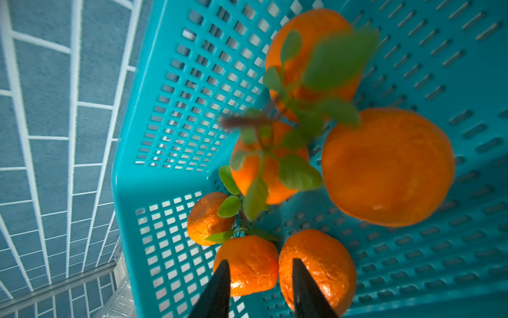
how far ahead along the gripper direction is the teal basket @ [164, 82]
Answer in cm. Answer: 9.4 cm.
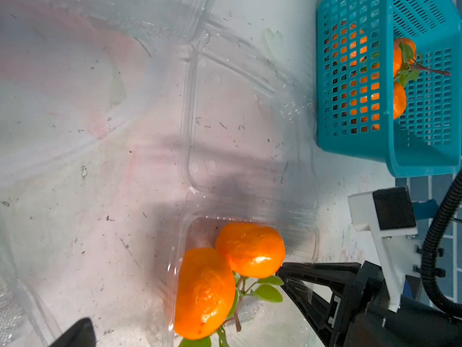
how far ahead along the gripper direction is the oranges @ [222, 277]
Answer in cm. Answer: 8.1 cm.
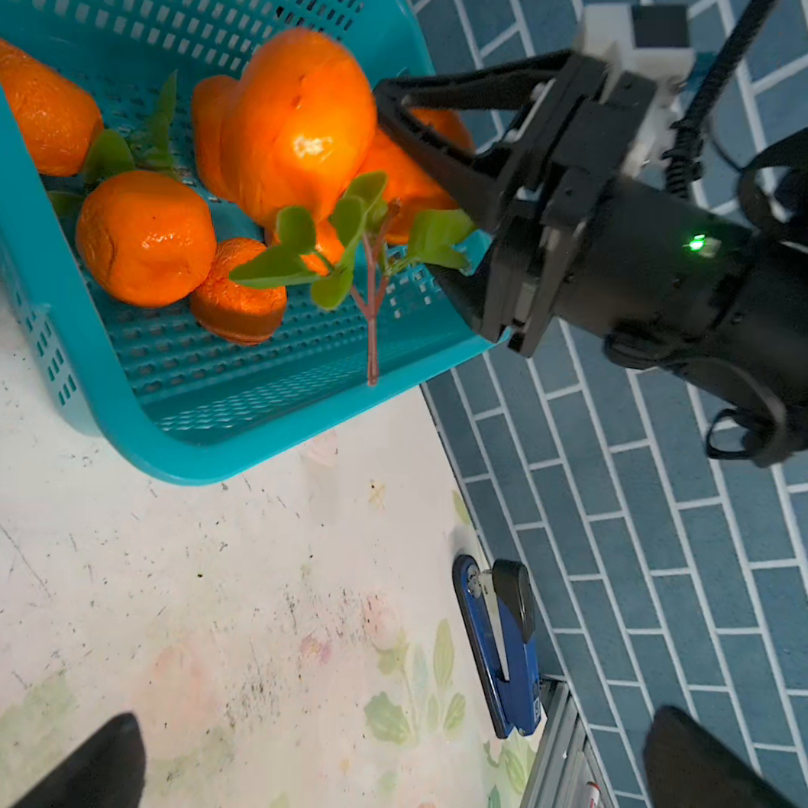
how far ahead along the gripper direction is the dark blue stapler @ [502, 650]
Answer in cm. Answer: 27.4 cm.
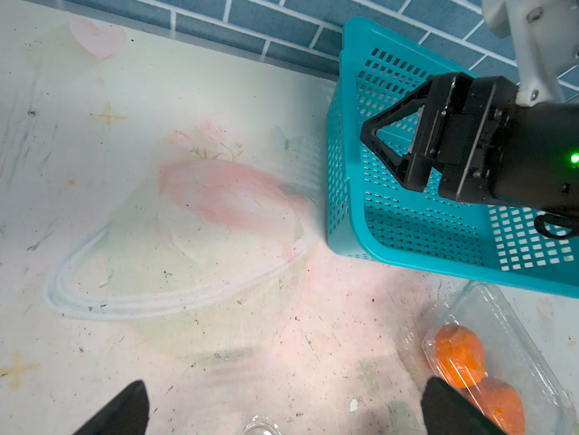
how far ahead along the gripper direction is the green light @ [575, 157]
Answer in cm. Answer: 6.8 cm.
